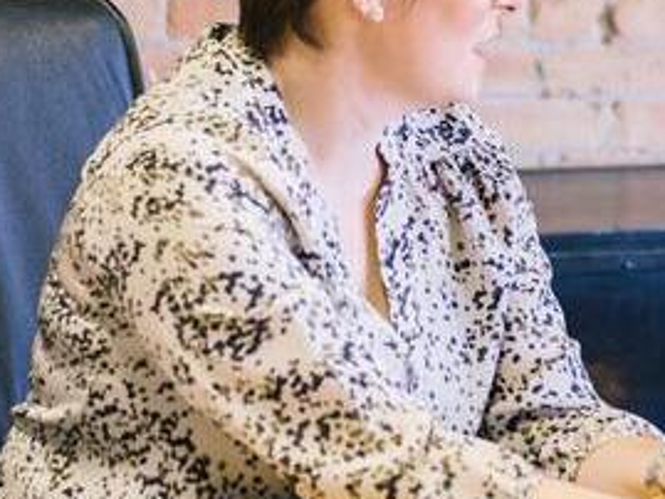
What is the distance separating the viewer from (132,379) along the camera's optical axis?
74.3 inches

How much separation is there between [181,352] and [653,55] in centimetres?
177

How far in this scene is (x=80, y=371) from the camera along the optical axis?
192 centimetres

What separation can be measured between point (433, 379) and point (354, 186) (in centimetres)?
16

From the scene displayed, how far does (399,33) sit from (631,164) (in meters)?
1.57

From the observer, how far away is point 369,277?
199cm

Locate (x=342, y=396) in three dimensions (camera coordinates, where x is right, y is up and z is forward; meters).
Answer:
(0.01, -0.10, 1.72)

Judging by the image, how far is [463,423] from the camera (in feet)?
6.68

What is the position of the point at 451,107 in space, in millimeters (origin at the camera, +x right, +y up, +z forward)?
(95, 114, 2100)

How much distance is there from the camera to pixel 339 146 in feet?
6.46

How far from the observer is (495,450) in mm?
1733

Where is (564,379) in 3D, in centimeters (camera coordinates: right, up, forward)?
(19, -10, 209)

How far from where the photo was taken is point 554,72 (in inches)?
133

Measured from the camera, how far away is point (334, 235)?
1.88 m

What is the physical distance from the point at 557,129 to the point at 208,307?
1.70 meters

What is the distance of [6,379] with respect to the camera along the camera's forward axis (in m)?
2.28
